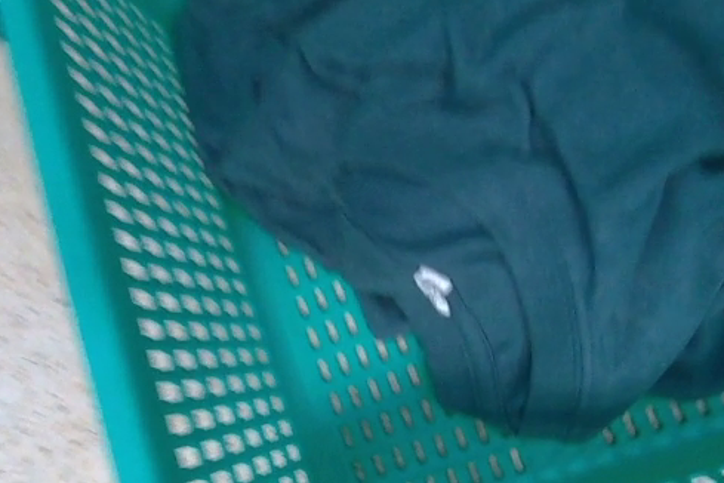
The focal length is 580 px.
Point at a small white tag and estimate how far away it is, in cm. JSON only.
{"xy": [433, 288], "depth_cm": 21.8}
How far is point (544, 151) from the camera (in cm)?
20.3
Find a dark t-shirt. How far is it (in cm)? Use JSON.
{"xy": [480, 140], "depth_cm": 21.2}
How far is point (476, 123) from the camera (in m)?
0.214
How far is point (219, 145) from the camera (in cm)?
26.2
